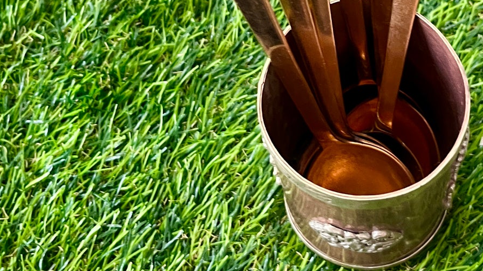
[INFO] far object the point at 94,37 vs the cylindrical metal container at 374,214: The point at 94,37.
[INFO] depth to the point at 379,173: 0.487 m.
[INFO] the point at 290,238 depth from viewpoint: 0.500 m.
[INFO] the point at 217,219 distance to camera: 0.504 m.
